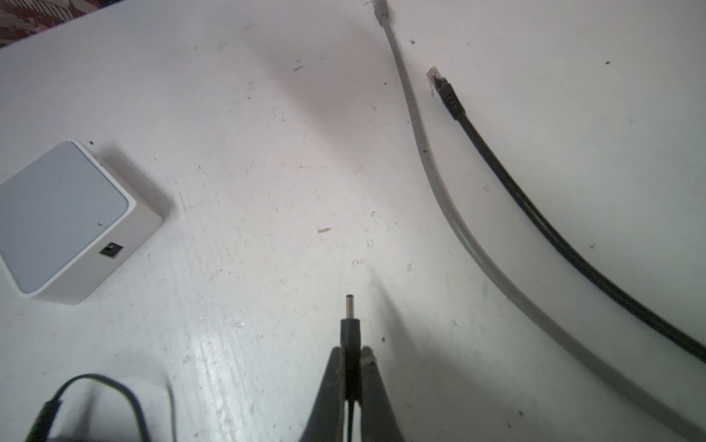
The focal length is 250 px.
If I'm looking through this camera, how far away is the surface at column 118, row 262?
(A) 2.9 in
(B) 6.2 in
(B) 6.2 in
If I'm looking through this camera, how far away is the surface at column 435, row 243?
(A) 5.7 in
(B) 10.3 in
(A) 5.7 in
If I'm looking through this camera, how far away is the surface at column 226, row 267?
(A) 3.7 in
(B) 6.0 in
(B) 6.0 in
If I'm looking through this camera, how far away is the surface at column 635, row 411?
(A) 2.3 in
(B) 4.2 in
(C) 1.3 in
(B) 4.2 in
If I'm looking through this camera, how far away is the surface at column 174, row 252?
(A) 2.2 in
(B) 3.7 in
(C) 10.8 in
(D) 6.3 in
(D) 6.3 in
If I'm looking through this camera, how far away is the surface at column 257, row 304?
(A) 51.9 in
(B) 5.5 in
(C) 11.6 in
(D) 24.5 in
(B) 5.5 in
